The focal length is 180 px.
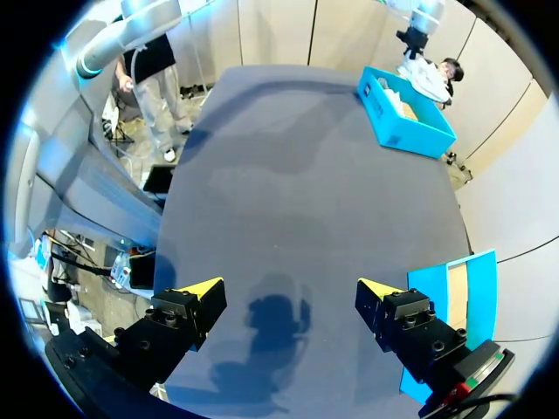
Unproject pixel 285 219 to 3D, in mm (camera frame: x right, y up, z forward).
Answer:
(-14, -11, 427)

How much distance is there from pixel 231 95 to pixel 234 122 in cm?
19.1

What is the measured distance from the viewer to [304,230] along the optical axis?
16.52 inches

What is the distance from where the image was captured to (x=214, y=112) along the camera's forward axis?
1.833ft

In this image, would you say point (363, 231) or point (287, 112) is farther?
point (287, 112)

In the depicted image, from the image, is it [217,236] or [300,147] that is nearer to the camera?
[217,236]

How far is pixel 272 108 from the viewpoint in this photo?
571 mm

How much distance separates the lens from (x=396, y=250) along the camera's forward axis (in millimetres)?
412

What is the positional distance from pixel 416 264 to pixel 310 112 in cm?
58.9

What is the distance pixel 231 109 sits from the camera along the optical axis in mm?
564

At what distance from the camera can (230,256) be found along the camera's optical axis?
0.39 m

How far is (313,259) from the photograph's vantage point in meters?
0.40

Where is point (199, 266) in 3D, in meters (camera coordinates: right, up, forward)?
(-0.211, -0.119, 0.374)

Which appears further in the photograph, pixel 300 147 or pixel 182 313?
pixel 300 147

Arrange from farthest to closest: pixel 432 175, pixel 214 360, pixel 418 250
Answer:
1. pixel 432 175
2. pixel 418 250
3. pixel 214 360

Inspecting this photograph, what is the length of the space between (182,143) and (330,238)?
165.4 cm

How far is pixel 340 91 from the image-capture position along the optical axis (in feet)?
2.12

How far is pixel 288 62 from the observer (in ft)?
4.39

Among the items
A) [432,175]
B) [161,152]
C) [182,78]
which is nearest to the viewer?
[432,175]

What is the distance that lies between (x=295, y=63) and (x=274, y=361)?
2.05m

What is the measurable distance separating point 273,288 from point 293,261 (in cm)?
7.4

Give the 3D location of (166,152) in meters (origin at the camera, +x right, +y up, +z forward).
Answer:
(-1.127, 0.563, 1.312)

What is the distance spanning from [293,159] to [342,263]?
0.984 feet
